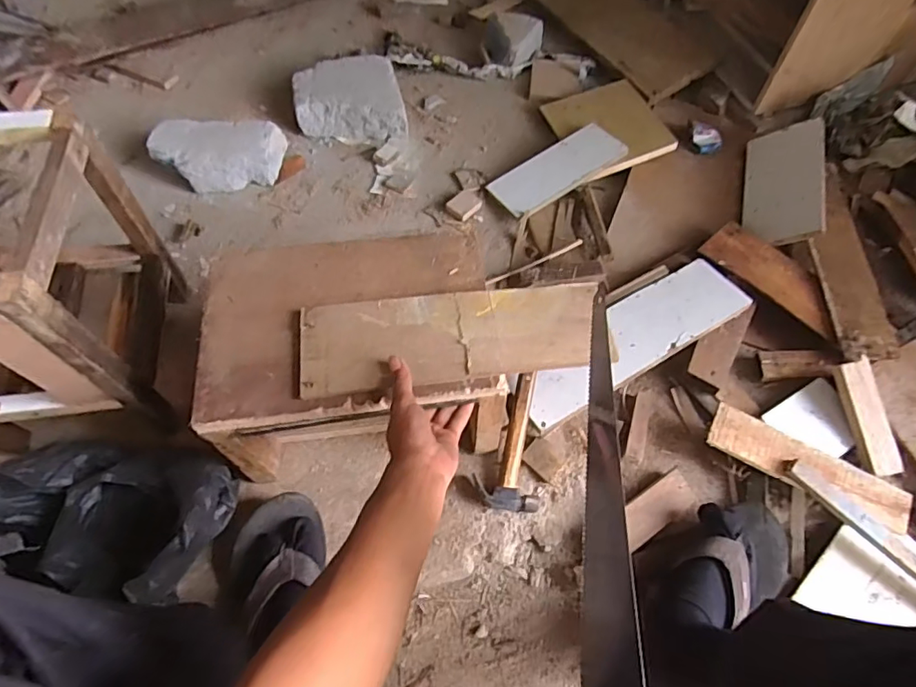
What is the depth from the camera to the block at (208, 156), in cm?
98.8
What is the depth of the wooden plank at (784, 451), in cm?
75.8
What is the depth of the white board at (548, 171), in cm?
103.5
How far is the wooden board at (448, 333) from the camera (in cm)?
61.2
